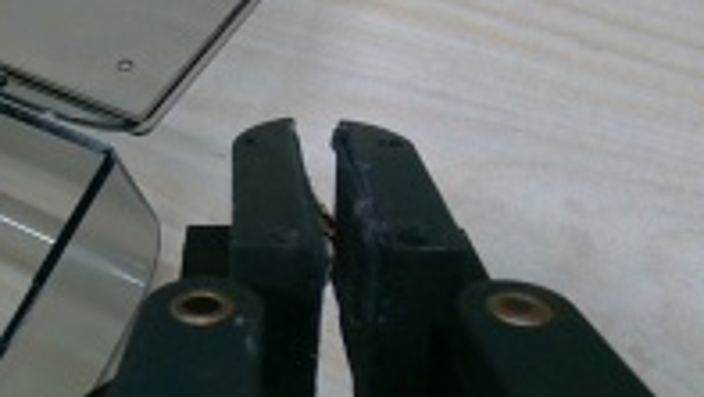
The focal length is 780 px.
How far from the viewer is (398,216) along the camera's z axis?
0.08 metres

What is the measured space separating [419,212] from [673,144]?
0.357 ft

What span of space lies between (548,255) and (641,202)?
0.02 metres

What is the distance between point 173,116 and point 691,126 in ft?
0.37

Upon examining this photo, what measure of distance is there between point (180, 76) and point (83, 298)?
2.74 inches

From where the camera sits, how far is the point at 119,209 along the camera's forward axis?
5.25 inches

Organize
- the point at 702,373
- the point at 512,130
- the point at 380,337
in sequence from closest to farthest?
1. the point at 380,337
2. the point at 702,373
3. the point at 512,130

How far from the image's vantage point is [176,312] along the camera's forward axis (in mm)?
68

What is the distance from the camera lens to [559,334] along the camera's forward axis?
7.0 centimetres

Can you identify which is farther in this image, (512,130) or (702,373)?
(512,130)

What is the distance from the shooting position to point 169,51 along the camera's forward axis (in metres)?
0.19

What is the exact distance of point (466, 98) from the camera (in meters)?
0.18

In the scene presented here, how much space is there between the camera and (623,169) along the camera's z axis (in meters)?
0.17

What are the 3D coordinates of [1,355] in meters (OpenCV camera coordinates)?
(-0.053, 0.024, 0.113)

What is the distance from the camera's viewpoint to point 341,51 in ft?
0.61

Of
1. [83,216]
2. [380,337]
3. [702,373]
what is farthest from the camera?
[702,373]

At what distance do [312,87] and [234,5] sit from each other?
32 millimetres

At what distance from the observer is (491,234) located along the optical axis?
166 mm

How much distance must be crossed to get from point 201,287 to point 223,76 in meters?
0.12

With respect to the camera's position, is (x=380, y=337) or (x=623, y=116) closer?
(x=380, y=337)

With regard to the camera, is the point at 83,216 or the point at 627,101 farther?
the point at 627,101

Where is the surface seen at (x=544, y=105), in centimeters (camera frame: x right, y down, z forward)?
(4.2, -2.1, 17.7)

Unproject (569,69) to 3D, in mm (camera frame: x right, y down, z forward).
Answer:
(48, -29, 181)
